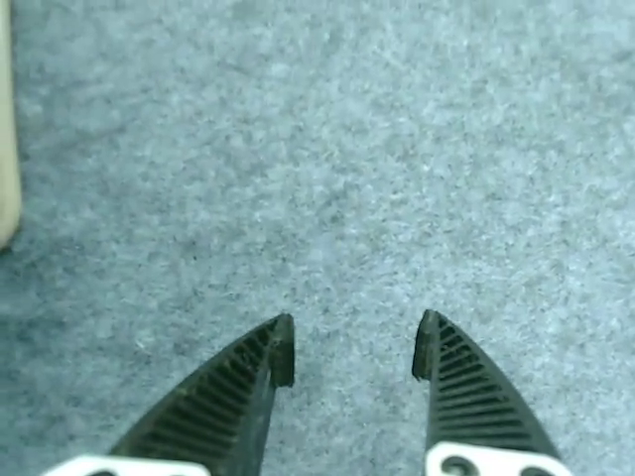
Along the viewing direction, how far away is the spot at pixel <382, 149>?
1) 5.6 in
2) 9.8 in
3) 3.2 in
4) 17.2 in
1
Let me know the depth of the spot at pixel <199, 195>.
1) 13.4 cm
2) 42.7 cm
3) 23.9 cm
1
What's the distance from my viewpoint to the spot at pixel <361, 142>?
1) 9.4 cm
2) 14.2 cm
2
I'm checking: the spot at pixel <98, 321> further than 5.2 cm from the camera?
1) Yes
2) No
1
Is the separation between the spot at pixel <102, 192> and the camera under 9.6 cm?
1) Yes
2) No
2
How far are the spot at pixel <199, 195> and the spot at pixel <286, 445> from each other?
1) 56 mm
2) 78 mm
2
